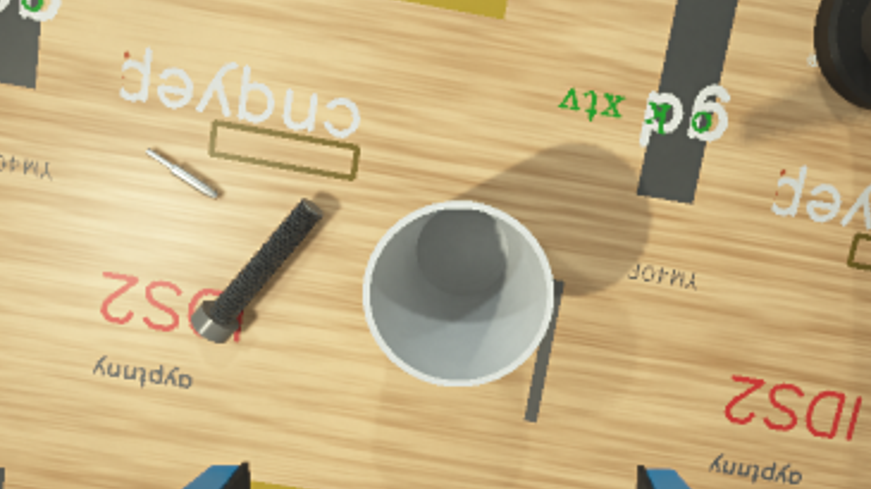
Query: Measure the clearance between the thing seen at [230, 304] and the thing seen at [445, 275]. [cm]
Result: approximately 4.9 cm
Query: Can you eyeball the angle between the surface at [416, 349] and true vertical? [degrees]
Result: approximately 7°
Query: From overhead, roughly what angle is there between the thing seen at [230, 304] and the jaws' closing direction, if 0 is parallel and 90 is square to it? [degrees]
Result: approximately 49°
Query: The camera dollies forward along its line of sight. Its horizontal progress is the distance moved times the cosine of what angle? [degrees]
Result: approximately 79°
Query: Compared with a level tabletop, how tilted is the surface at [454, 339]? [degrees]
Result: approximately 83°
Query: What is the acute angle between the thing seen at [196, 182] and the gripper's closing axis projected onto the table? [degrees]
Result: approximately 35°
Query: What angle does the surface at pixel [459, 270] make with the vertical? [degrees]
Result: approximately 90°
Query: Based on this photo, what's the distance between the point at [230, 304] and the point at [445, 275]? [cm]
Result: approximately 12.1 cm
